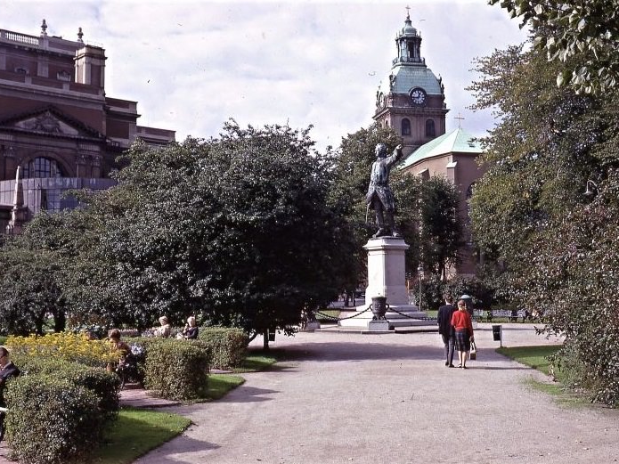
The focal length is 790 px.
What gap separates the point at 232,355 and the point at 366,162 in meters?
41.7

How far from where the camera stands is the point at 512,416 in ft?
38.7

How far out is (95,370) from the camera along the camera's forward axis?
9.95 metres

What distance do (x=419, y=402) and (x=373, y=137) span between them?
48.5 meters

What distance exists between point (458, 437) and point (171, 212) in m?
13.1

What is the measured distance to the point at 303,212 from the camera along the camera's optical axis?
2173 cm

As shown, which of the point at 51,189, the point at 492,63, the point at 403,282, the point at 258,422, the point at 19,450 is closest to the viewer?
the point at 19,450

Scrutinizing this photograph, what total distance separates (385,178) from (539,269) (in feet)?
66.2

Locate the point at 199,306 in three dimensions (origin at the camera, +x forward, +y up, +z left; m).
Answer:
(21.12, -2.01, 2.97)

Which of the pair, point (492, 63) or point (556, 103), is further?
point (492, 63)

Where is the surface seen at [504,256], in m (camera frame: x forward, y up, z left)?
(26.42, -0.84, -6.55)

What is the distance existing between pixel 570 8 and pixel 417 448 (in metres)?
5.81

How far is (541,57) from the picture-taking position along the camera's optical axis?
21.3 meters

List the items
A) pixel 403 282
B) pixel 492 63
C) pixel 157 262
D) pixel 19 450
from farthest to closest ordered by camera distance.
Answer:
pixel 403 282 > pixel 492 63 > pixel 157 262 > pixel 19 450

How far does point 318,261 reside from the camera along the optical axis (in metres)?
21.9

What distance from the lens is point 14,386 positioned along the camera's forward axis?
9.05 m

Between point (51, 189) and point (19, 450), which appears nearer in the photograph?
point (19, 450)

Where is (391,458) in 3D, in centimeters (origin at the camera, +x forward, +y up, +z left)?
(918, -264, -96)

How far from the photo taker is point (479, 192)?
26.7 m

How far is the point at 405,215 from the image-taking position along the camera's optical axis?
55625 mm

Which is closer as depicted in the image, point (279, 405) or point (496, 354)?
point (279, 405)

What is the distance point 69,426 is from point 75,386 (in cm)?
57

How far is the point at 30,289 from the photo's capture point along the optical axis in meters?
30.3
